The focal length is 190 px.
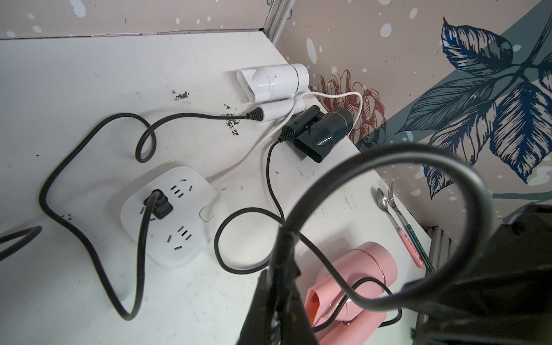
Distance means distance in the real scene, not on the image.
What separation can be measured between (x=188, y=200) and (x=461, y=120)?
0.54 m

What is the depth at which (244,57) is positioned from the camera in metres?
0.47

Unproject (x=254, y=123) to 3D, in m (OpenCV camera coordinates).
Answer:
(-0.042, -0.086, 0.390)

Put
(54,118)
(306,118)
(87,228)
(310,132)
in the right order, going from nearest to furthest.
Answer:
(87,228), (54,118), (310,132), (306,118)

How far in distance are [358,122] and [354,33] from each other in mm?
210

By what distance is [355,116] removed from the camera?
559mm

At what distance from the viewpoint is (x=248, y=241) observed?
283 mm

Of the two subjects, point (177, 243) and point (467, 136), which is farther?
point (467, 136)

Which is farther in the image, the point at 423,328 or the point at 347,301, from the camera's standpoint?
the point at 347,301

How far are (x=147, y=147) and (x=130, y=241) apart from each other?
0.12 meters

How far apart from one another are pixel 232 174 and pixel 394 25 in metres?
0.45

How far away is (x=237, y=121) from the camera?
0.37 meters

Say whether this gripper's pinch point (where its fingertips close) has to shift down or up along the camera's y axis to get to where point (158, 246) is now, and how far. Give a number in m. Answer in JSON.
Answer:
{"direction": "down", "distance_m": 0.028}

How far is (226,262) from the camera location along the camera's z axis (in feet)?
0.84

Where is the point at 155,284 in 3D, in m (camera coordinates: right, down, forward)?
(-0.133, 0.121, 0.216)

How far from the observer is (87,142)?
0.24 metres

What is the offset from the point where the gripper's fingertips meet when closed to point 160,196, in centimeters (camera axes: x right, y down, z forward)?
(-11.7, -2.3, 10.3)

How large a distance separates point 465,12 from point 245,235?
51.5 cm

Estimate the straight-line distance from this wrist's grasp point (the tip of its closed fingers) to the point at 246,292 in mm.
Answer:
191

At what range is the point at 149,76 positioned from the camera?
12.90 inches

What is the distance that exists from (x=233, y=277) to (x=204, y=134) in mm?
210

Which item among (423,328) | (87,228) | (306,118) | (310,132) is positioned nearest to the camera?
(423,328)

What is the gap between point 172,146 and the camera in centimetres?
29.3

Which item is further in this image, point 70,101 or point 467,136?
point 467,136

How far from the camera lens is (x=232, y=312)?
23.7cm

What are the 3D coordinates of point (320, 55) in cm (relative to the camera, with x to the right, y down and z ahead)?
(13.1, -30.0, 54.9)

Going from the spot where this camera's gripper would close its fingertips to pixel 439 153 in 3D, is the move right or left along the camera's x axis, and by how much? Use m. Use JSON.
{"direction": "right", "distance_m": 0.039}
